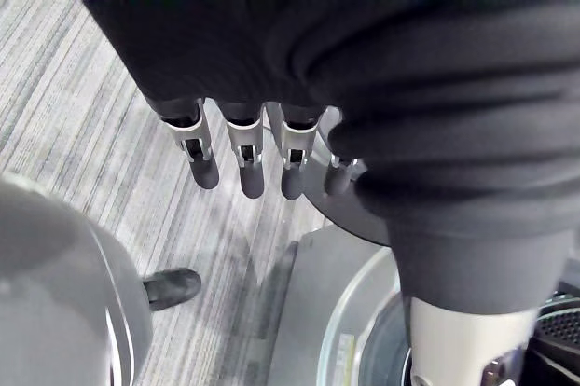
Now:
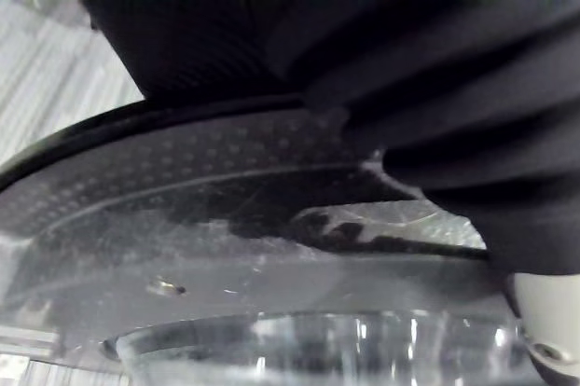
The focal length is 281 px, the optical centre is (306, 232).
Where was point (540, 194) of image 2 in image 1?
on the gripper
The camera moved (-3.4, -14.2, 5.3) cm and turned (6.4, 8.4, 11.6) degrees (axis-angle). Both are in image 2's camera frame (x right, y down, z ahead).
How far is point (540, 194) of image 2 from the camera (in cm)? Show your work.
In image 1: it moves with the camera, so can't triangulate
Depth by eye ≈ 4.7 cm
